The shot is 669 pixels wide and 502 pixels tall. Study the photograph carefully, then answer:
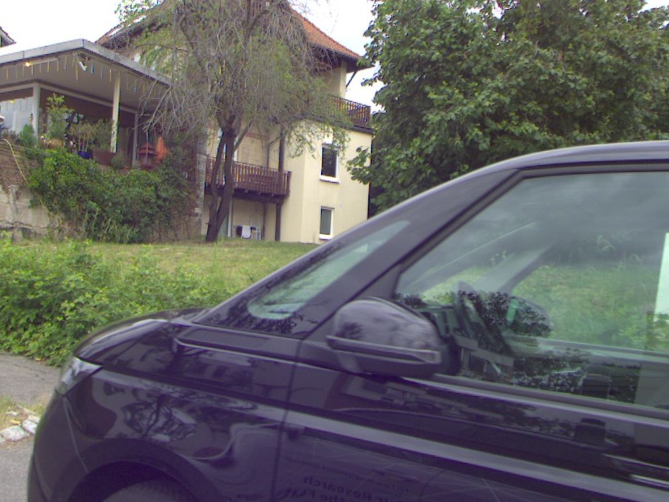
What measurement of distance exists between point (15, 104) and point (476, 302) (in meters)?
17.2

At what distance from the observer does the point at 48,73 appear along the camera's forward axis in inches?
633

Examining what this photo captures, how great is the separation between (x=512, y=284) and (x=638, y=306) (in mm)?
1680

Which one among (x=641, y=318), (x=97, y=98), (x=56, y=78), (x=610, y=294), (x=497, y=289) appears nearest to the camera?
(x=641, y=318)

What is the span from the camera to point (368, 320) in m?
1.82

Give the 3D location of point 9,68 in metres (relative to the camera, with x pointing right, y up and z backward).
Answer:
(-7.65, 4.15, -15.66)

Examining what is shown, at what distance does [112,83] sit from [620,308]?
16.9 m

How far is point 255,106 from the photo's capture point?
1676 cm

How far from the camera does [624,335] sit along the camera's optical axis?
175 cm

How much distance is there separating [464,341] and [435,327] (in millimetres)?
160

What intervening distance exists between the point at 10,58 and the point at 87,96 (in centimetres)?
273

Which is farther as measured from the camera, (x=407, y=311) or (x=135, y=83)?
(x=135, y=83)

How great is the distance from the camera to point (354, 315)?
1821mm

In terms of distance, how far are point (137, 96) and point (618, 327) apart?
58.4ft

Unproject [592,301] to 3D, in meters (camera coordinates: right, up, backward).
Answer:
(0.64, -0.12, -1.84)

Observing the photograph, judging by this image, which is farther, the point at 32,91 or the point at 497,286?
the point at 32,91

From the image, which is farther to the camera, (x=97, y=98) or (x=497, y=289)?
(x=97, y=98)

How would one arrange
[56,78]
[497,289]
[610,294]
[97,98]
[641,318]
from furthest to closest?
[97,98] > [56,78] > [497,289] > [610,294] > [641,318]

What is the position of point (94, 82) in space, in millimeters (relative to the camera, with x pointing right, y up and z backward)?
(-5984, 4015, -16781)

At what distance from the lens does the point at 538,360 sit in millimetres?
3305

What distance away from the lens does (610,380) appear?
126 inches

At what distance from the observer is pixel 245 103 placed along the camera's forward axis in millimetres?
14611

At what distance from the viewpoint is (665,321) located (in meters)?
1.70
